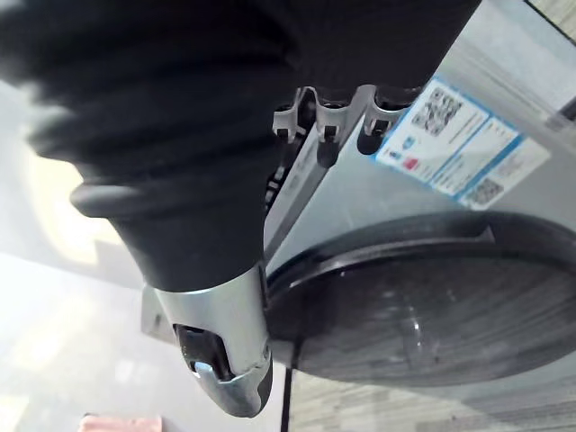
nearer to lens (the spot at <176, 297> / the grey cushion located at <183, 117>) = No grey cushion in view
viewer distance to the blue-and-white sticker located at <459, 139> = 20 cm
